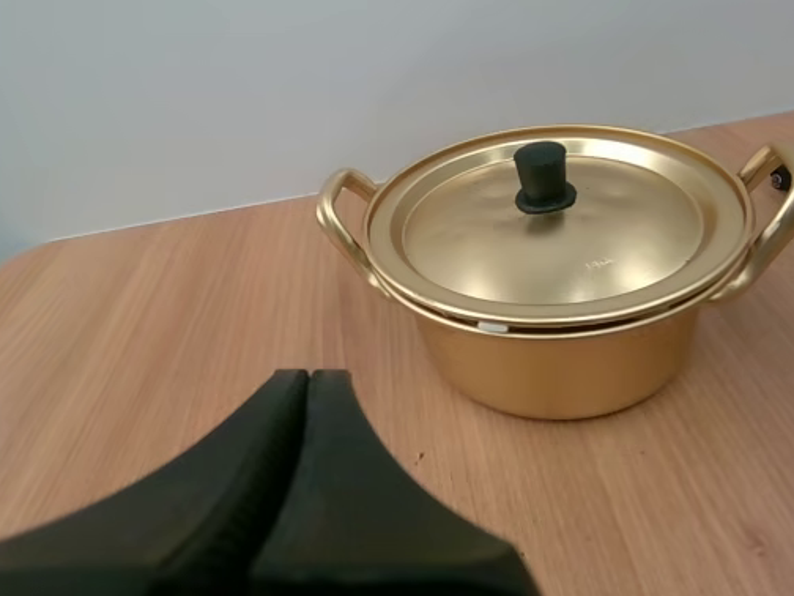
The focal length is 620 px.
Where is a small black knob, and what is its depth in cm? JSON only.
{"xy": [544, 175], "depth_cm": 26.7}
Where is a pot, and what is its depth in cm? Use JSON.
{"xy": [556, 346], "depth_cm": 23.1}
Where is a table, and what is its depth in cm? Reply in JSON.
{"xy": [84, 339], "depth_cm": 38.7}
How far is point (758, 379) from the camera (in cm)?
26.6
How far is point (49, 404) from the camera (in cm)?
34.0
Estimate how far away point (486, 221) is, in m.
0.282
